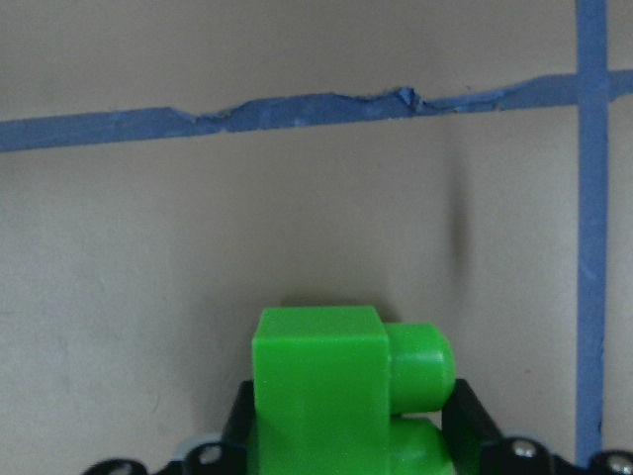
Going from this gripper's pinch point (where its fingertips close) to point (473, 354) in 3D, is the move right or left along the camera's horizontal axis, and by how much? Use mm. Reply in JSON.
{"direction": "right", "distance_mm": 44}

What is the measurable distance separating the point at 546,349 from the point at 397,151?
90mm

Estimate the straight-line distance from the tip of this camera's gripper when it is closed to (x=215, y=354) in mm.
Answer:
52

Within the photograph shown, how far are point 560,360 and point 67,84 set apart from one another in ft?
0.645

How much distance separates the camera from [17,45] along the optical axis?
5.95 inches

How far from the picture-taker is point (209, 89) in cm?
15.3

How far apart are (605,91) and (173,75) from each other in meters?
0.143

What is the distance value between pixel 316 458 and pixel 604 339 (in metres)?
0.112

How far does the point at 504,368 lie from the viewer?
16.7 centimetres

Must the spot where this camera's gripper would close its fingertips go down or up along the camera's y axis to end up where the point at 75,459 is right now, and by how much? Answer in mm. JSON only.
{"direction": "down", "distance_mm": 27}

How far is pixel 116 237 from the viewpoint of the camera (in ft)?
0.527

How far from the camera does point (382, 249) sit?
16.0 cm

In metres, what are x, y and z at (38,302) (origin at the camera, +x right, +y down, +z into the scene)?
(-0.100, 0.023, 0.164)

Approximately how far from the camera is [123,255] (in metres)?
0.161

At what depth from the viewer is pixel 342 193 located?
6.21 inches

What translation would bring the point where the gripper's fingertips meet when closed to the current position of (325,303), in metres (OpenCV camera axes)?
(-0.009, -0.034, 0.003)

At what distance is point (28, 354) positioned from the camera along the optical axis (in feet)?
0.549

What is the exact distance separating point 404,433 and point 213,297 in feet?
0.256

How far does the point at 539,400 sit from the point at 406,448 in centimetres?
6.4

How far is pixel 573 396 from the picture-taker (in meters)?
0.169

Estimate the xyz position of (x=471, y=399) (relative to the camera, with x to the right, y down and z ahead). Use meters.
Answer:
(0.046, 0.048, 0.137)

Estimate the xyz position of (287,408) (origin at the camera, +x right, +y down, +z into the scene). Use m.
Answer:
(-0.009, 0.047, 0.128)
